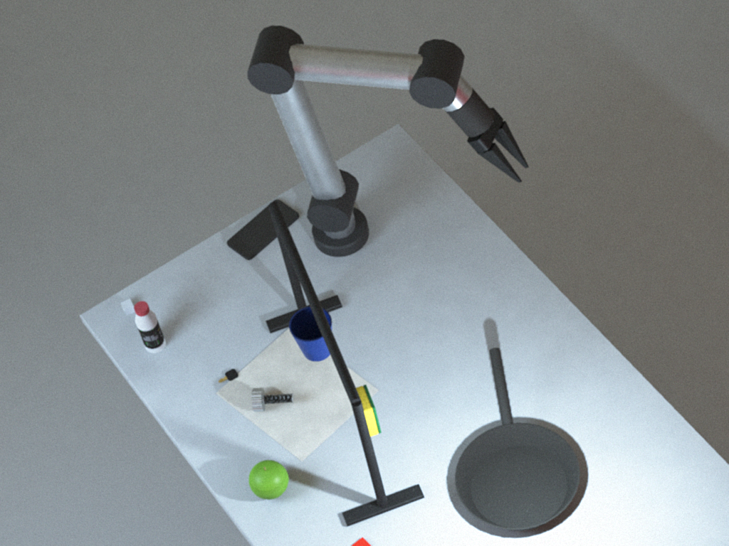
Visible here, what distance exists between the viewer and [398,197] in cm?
460.0

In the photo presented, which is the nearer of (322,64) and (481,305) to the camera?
(322,64)

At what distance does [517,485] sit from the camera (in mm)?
4117

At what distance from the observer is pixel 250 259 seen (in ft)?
14.93

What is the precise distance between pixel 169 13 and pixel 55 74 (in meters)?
0.37

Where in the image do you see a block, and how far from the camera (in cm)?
[127,306], 449.7 cm

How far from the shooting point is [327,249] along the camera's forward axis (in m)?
4.51

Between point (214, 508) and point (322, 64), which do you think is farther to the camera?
point (214, 508)

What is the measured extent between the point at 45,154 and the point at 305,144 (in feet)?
5.55

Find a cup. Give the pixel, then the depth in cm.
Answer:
[310,334], 405.8 cm

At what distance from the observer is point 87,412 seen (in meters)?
5.25

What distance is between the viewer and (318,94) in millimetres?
5779

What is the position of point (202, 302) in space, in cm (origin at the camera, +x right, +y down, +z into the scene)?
(-34.2, 6.2, 450.3)

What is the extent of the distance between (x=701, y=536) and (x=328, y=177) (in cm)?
105.2

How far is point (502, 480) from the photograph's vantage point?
4.13m

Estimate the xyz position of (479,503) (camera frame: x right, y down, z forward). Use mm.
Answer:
(221, 445, 4104)

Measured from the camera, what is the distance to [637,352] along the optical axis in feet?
16.80

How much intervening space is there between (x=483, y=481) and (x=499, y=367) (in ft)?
0.77

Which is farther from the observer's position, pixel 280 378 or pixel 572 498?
pixel 280 378
